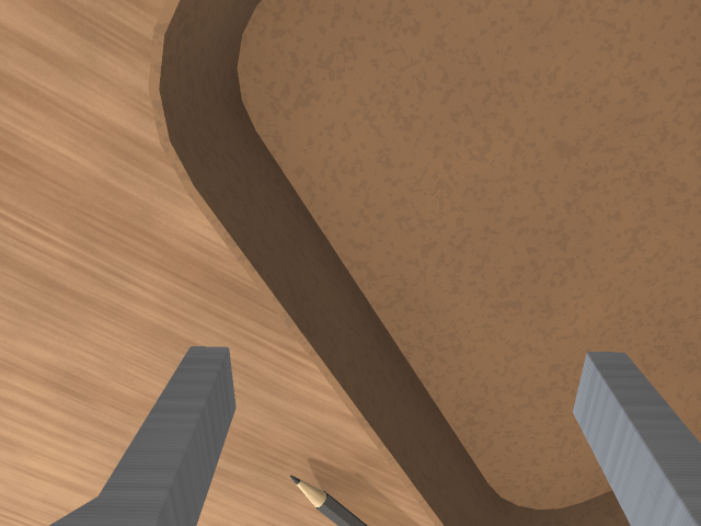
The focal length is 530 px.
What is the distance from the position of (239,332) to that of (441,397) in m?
0.099

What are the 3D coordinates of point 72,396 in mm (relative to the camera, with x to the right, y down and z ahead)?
(-132, 64, 255)

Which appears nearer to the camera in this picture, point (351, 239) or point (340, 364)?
point (340, 364)

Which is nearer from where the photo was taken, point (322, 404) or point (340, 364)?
point (340, 364)

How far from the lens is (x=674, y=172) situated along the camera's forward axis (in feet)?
0.665

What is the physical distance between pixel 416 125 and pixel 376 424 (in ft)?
0.359

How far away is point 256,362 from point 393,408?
0.277ft

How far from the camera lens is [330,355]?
0.154m

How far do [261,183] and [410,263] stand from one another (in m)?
0.076

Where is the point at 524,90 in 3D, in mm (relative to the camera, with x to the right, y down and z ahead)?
(64, -64, 192)

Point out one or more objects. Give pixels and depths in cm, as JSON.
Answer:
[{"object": "pencil", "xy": [328, 505], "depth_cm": 26.9}, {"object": "bin", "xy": [528, 225], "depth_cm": 21.3}]

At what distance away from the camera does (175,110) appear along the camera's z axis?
0.419 ft

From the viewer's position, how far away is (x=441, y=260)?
0.220 m

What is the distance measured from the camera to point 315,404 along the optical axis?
0.255m

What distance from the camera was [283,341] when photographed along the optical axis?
9.47 inches

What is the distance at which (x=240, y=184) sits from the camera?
15.6 cm

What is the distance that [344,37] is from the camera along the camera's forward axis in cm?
18.6
